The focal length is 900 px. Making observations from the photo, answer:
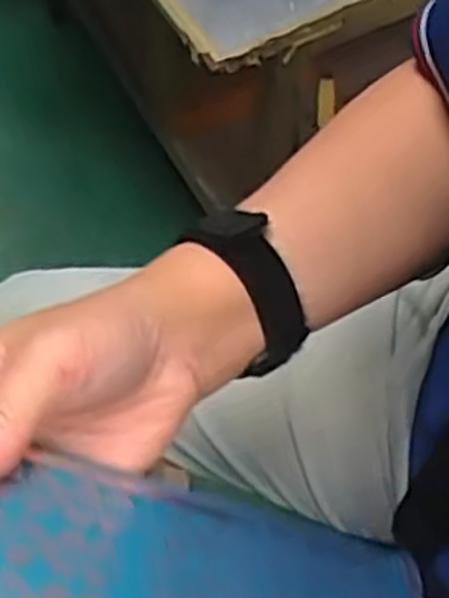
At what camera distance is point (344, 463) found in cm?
58.9

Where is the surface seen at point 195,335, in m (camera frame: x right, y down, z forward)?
(-0.011, 0.015, 0.360)

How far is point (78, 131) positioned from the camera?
4.270 feet

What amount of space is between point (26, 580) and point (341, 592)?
10.7 centimetres

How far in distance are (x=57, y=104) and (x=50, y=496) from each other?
108.0 cm

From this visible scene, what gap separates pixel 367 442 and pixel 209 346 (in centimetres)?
24.4

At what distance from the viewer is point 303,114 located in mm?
1114

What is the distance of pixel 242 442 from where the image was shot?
59.4cm

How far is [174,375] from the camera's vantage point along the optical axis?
13.70 inches

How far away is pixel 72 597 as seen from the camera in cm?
28.3

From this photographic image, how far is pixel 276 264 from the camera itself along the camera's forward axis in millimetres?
377

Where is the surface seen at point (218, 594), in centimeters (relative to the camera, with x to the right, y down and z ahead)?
(-0.2, 9.9, 29.7)

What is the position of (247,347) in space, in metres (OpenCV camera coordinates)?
(0.010, 0.021, 0.376)

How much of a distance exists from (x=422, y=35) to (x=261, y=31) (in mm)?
277

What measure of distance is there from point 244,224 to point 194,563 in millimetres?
141

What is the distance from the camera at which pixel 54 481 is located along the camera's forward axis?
1.011 feet

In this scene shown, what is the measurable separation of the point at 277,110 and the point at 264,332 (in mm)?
765

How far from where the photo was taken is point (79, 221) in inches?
47.13
